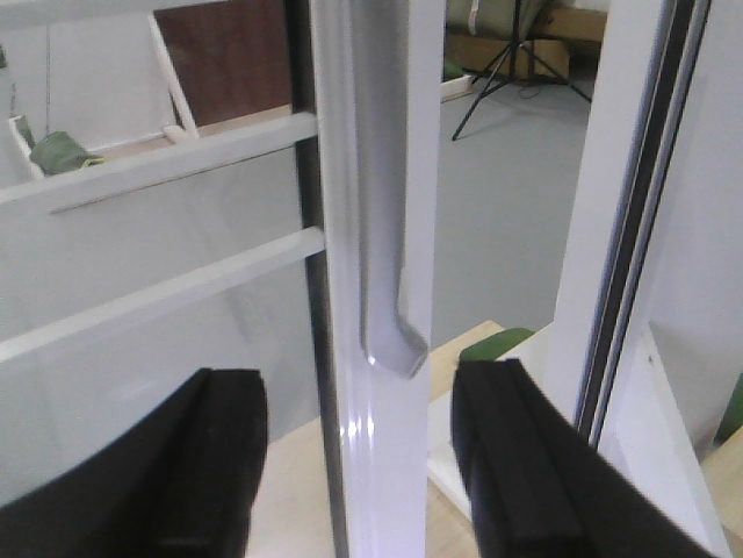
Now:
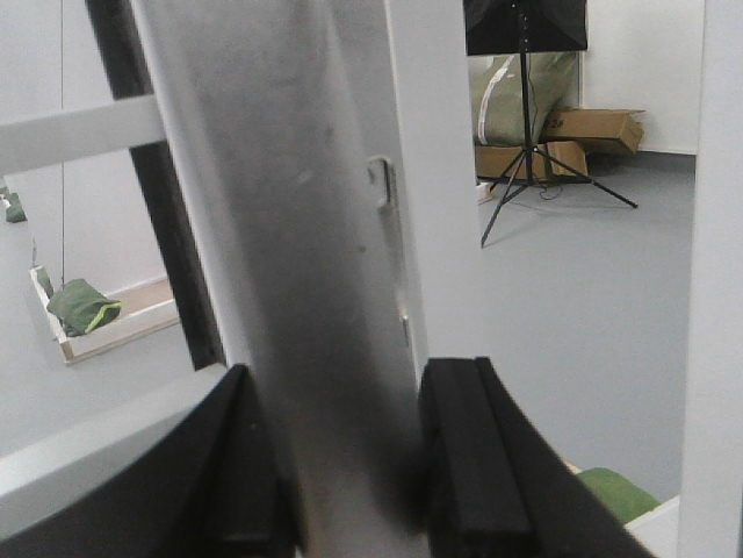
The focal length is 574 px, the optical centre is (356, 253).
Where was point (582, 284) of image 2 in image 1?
[543, 179]
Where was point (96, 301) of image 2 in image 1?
[80, 154]
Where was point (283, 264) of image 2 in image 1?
[390, 50]
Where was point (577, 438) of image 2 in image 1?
[516, 305]
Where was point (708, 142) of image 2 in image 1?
[632, 38]
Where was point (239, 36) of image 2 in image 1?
out of view
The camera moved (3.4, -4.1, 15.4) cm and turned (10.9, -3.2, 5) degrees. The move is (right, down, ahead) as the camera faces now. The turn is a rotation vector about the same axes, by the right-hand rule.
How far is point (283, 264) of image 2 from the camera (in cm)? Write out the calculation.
Match in image 1: (390, 50)
Lens distortion: small
Without the rotation = (390, 50) rotated by (-10.9, 3.2, -5) degrees = (408, 162)
Shift in x = 408 - 283 = 125 px
Pixels from centre = 408 - 356 = 52 px
Depth = (focal length * move right - pixels from centre * move ahead) / shift = (574 * 3.4 - 52 * 15.4) / 125 = (1951.6 - 800.8) / 125 = 1150.8 / 125 = 9.2 cm
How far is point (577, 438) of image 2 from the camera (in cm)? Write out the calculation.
Match in image 1: (516, 305)
Lens distortion: small
Without the rotation = (516, 305) rotated by (-10.9, 3.2, -5) degrees = (566, 404)
Shift in y = 404 - 438 = -34 px
Pixels from centre = 404 - 253 = 151 px
Depth = (focal length * move down - pixels from centre * move ahead) / shift = (574 * (-4.1) - 151 * 15.4) / (-34) = (-2353.4 - 2325.4) / (-34) = -4678.8 / (-34) = 137.6 cm
